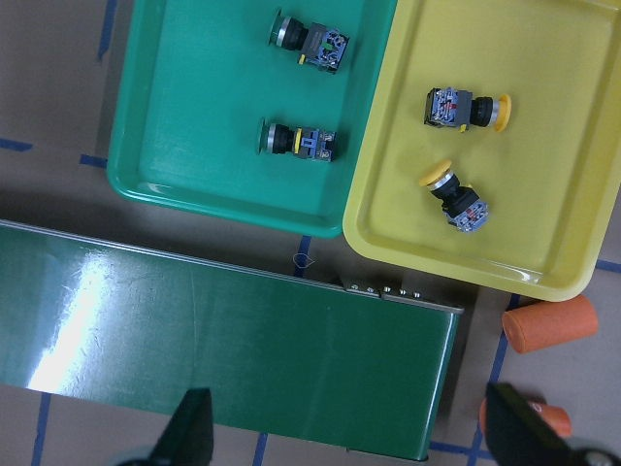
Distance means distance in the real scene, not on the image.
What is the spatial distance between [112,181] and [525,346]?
448 millimetres

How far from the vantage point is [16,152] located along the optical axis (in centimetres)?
46.7

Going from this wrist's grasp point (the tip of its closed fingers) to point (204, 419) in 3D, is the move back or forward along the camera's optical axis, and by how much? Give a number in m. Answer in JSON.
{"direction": "back", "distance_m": 0.024}

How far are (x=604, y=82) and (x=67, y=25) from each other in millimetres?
554

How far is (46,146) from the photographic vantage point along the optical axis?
0.467 m

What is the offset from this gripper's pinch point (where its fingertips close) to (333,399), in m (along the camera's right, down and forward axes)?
(0.008, 0.100, 0.267)

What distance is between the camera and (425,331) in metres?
0.423

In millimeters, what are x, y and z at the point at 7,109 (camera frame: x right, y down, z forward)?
(-315, -128, 463)

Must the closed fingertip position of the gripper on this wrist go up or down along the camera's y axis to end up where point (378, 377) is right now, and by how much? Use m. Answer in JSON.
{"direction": "down", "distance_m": 0.078}

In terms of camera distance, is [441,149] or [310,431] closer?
[310,431]

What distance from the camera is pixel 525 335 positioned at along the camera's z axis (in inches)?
18.01

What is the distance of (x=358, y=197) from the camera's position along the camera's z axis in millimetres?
449

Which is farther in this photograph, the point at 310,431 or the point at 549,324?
the point at 549,324

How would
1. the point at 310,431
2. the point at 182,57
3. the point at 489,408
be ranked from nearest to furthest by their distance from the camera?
the point at 489,408 < the point at 310,431 < the point at 182,57

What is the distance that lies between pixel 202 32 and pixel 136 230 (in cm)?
21.5

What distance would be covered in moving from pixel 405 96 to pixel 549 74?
15.2 centimetres

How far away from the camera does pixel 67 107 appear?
0.464 meters

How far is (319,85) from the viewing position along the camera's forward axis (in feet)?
1.525

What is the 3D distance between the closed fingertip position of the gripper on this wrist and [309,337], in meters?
0.265

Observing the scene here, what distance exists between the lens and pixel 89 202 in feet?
1.553

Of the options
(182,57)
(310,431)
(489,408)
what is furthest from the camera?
(182,57)

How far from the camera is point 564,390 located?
19.84 inches

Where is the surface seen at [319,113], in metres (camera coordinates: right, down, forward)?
(0.007, -0.124, 0.467)

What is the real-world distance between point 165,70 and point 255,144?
0.125 metres

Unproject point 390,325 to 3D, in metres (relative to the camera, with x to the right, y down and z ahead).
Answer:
(0.073, 0.087, 0.422)

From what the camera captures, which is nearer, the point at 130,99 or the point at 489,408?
the point at 489,408

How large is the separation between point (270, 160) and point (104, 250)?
0.597ft
